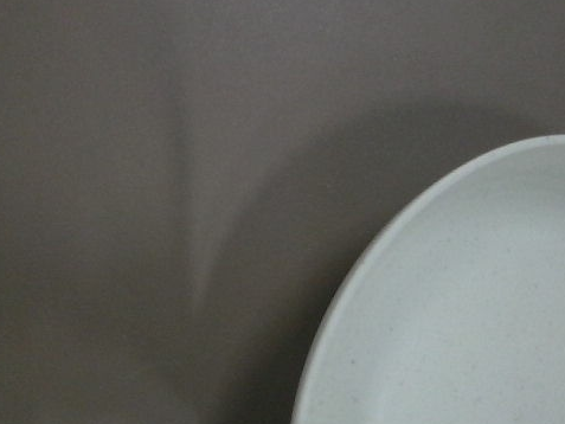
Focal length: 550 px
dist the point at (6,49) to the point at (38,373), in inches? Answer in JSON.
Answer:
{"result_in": 3.9}
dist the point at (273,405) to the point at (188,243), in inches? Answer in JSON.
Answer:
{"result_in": 2.4}
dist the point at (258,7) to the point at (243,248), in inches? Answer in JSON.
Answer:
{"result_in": 3.3}
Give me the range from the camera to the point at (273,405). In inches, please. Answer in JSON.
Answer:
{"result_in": 7.4}
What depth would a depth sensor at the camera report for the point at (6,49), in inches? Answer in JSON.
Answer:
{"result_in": 6.4}
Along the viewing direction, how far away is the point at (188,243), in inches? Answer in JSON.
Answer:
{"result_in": 7.1}
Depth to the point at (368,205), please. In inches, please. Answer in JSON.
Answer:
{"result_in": 7.9}
